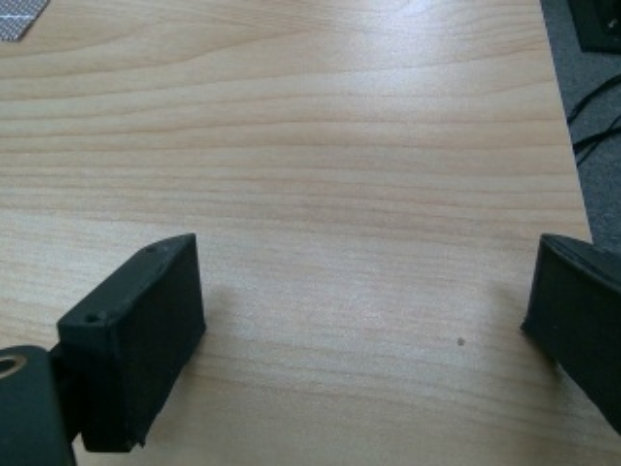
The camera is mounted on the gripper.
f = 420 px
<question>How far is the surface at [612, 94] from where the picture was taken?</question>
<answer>About 107.4 centimetres.</answer>
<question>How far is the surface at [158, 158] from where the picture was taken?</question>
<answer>About 12.9 centimetres.</answer>
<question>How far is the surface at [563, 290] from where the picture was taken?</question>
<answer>About 7.5 centimetres.</answer>
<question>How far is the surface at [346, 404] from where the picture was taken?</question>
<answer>About 9.4 centimetres.</answer>
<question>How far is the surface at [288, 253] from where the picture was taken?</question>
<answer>About 11.2 centimetres.</answer>
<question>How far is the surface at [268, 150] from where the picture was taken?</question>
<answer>About 12.9 centimetres.</answer>
